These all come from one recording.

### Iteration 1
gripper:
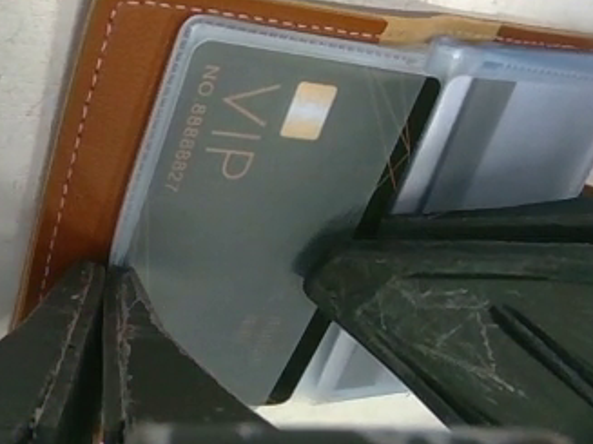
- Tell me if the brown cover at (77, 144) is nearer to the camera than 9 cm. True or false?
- false

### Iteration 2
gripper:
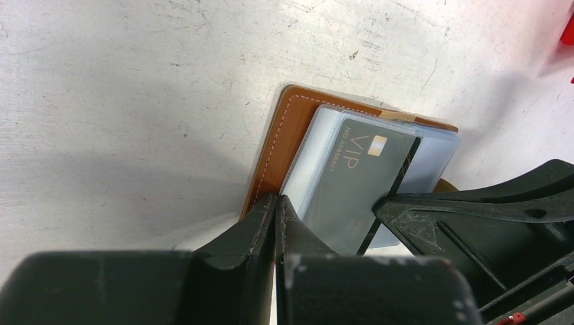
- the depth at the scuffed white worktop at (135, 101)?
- roughly 9.8 cm
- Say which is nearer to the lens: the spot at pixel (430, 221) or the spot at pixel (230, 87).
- the spot at pixel (230, 87)
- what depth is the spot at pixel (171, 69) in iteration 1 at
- roughly 12.9 cm

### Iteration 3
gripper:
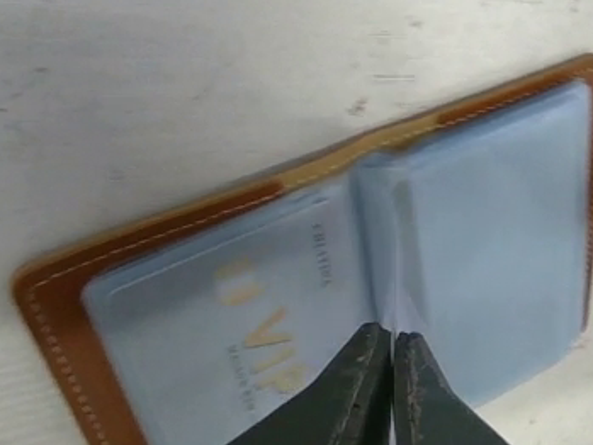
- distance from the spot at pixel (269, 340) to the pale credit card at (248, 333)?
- roughly 0.6 cm
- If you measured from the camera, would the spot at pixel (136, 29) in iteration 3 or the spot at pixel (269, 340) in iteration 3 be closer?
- the spot at pixel (136, 29) in iteration 3
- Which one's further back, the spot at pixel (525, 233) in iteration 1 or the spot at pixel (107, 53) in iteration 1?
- the spot at pixel (525, 233) in iteration 1

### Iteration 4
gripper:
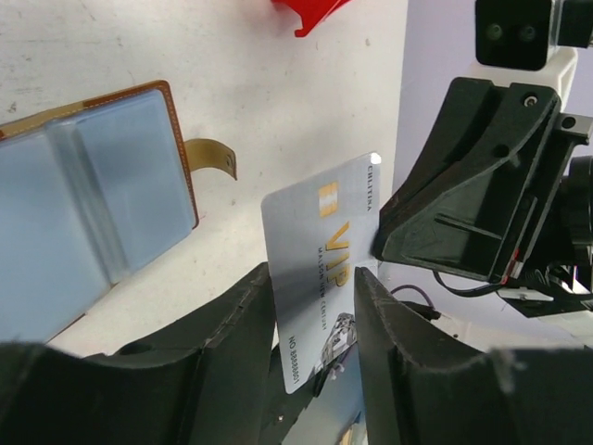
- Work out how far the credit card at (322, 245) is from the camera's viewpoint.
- roughly 14.1 cm
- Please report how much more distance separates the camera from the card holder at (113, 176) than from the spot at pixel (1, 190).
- roughly 4.1 cm

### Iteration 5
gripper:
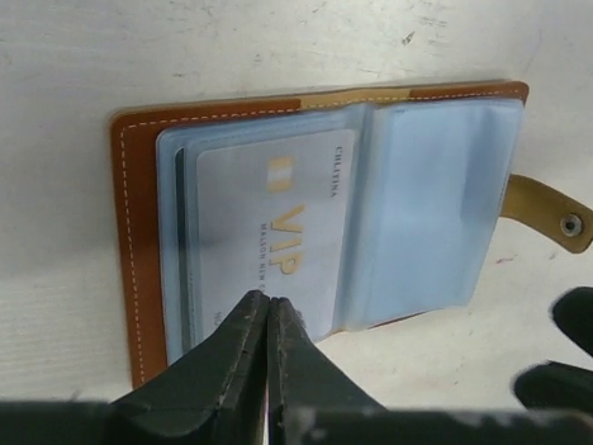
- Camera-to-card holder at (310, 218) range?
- roughly 18.7 cm
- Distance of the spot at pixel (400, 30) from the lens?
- roughly 18.2 cm
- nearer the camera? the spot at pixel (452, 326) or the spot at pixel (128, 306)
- the spot at pixel (128, 306)
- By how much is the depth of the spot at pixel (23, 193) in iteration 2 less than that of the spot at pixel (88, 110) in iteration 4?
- 11.7 cm
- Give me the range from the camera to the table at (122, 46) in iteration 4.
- roughly 22.5 cm

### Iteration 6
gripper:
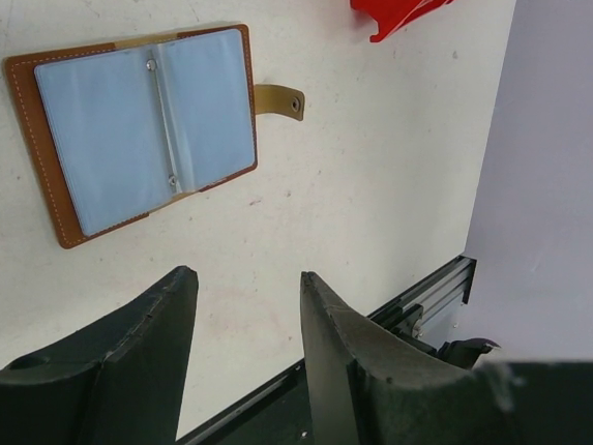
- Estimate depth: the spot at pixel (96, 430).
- roughly 6.1 cm
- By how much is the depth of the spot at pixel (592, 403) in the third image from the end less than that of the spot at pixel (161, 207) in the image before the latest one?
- 13.3 cm
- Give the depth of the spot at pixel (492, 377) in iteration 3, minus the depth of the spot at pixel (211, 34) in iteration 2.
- 12.0 cm
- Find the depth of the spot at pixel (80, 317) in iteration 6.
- roughly 26.8 cm
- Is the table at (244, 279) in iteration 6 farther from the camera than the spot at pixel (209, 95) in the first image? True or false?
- true
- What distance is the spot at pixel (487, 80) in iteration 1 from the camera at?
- roughly 17.2 cm
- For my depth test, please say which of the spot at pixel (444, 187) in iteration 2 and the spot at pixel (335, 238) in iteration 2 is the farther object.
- the spot at pixel (444, 187) in iteration 2
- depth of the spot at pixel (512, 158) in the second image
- roughly 32.1 cm
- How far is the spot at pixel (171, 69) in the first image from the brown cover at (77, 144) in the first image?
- roughly 2.0 cm
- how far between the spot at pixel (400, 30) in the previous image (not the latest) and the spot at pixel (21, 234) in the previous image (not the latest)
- roughly 13.2 cm
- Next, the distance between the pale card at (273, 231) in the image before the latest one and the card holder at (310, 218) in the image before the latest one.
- roughly 1.5 cm
